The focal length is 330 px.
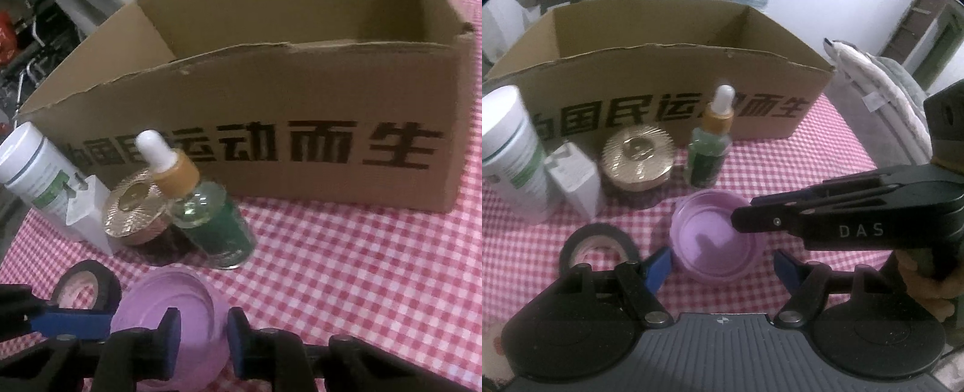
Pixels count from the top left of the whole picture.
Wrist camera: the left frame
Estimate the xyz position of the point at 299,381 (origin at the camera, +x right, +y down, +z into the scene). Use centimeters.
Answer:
(1.4, 4.0, 6.6)

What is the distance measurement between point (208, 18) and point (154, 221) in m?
0.261

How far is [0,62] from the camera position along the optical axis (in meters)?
1.348

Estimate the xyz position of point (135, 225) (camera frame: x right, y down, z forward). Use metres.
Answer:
(-0.063, 0.017, 0.193)

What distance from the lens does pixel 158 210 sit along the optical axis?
19.2cm

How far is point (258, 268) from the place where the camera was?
194mm

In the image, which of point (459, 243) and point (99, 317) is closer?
point (459, 243)

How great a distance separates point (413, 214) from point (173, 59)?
340 millimetres

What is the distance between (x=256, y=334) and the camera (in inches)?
3.89

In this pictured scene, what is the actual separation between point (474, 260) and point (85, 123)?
250 millimetres

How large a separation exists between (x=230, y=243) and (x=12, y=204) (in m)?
1.567

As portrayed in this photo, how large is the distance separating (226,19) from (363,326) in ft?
1.067

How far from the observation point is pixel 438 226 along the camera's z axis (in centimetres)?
16.5

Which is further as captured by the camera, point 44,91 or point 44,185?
point 44,91

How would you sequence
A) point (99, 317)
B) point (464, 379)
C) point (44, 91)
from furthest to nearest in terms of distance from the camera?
point (44, 91) → point (99, 317) → point (464, 379)

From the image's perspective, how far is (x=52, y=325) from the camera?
161 mm

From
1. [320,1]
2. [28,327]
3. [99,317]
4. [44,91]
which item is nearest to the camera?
[28,327]

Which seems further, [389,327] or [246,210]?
[246,210]

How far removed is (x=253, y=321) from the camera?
174mm

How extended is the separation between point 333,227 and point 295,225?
2.3cm

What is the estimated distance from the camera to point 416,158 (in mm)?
142

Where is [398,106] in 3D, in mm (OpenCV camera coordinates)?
(64, -37, 123)

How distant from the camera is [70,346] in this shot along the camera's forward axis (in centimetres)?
7.6
